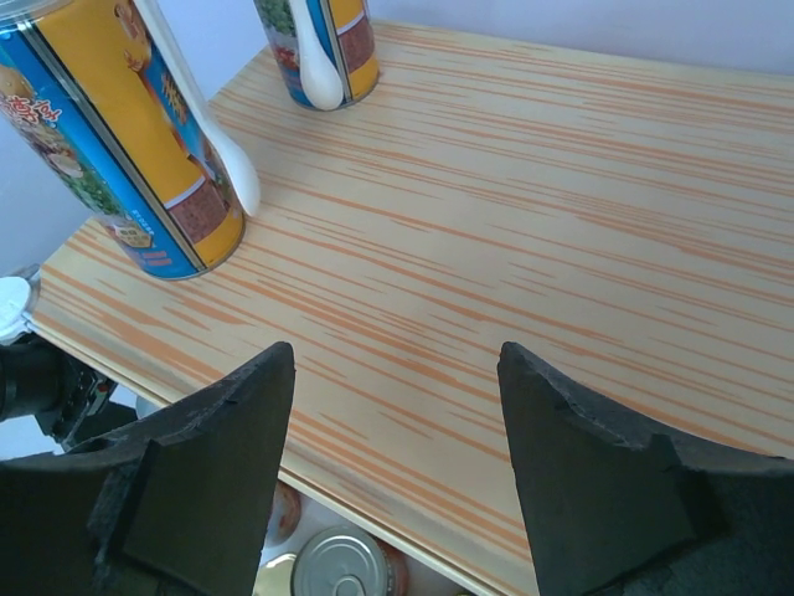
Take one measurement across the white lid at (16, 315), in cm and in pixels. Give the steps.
Actual size: about 3.4 cm
Edges: (16, 277), (16, 338)
Size in pixels = 338 - 277 = 61 px
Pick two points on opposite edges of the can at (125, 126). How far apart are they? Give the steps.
Actual size: about 6.2 cm
Edges: (56, 174), (183, 88)
Size in pixels = sqrt((183 - 56)^2 + (174 - 88)^2) = 153 px
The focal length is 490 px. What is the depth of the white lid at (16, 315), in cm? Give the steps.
Depth = focal length * actual size / size in pixels = 490 * 3.4 / 61 = 27.3 cm
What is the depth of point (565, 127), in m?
0.275
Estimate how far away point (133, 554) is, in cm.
6.2
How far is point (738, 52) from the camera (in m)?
0.421
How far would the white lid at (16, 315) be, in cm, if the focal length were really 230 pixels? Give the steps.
Depth = focal length * actual size / size in pixels = 230 * 3.4 / 61 = 12.8 cm
